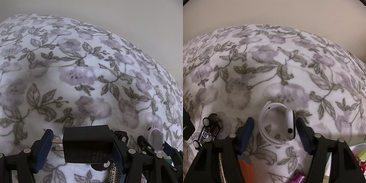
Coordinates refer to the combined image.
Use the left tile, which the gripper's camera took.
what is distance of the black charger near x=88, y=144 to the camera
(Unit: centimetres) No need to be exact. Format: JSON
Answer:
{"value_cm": 8}
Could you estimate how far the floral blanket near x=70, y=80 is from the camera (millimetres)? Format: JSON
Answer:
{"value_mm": 190}
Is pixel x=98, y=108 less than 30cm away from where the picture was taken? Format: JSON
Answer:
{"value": true}
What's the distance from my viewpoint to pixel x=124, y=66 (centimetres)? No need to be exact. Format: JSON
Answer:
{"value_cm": 26}
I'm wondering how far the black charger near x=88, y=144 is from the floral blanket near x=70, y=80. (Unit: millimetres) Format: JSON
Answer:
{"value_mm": 132}
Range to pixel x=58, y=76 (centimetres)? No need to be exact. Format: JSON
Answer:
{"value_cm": 18}
